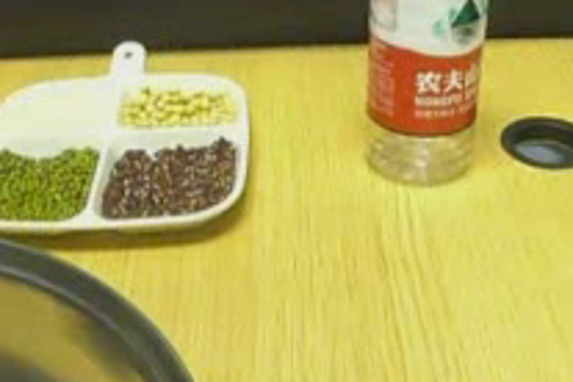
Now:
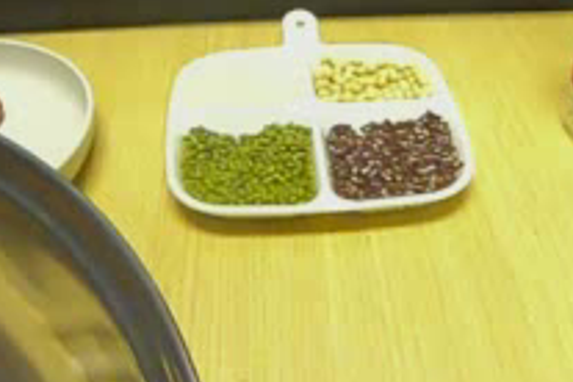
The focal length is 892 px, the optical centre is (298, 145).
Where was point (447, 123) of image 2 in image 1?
[234, 149]
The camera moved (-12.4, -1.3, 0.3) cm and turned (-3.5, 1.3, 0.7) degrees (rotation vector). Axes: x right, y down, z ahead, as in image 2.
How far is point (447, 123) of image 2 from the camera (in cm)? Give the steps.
Same point in image 1: (234, 149)
Lens distortion: small
Without the rotation = (234, 149) rotated by (3.5, -1.3, -0.7) degrees = (213, 95)
Disparity in x = 213 - 447 = -234 px
Pixels from centre = 213 - 298 = -85 px
Depth = (focal length × move right - pixels from centre × move ahead) / disparity = (892 × (-12.4) - (-85) × 0.3) / (-234) = (-11060.8 - (-25.5)) / (-234) = -11035.3 / (-234) = 47.2 cm
